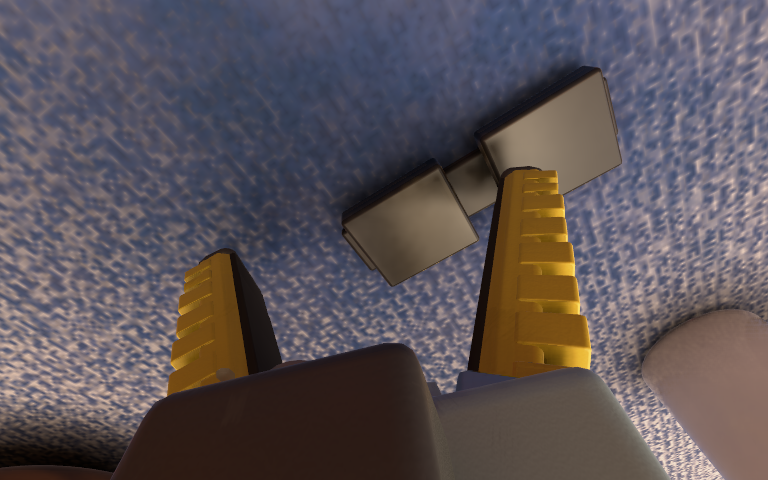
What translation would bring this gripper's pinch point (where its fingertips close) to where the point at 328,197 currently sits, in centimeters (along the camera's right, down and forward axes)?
(-2.0, -1.9, 1.7)

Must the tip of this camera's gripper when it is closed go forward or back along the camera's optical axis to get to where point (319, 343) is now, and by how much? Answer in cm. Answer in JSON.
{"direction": "forward", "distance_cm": 6.5}

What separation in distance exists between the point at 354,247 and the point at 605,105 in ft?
0.395

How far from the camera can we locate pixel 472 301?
20.1 centimetres

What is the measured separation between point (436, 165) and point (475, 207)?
34 mm

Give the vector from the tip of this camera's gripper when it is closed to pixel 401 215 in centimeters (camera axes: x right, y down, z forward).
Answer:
(1.3, -1.0, 0.8)

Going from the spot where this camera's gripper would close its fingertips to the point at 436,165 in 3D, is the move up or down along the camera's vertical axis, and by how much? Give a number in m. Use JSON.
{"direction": "up", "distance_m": 0.030}

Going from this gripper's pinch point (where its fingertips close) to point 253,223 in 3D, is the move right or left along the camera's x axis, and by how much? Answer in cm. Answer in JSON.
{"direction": "left", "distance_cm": 5.6}

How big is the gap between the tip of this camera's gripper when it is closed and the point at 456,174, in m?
0.048

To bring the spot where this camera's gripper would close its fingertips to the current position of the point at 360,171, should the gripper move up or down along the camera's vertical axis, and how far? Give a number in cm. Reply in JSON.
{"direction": "up", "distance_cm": 3.0}

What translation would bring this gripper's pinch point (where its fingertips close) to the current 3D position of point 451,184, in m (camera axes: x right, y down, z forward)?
(0.036, -0.024, 0.012)

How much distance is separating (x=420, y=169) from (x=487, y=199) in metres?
0.038

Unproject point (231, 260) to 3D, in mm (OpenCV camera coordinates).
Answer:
(-59, 8, 133)

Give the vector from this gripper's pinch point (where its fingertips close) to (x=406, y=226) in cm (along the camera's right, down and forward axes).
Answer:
(1.6, -0.5, 1.1)

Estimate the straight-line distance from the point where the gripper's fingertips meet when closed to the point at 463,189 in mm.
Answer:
50

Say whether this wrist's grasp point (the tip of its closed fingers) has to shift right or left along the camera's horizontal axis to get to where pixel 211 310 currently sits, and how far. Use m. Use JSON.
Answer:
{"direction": "left", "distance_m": 0.047}

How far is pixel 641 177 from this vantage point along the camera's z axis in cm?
16.9

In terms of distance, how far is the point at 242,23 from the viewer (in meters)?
0.122

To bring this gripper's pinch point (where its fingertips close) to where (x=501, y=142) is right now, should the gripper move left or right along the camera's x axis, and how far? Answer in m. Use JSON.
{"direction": "right", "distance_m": 0.053}

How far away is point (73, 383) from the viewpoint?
0.206 metres
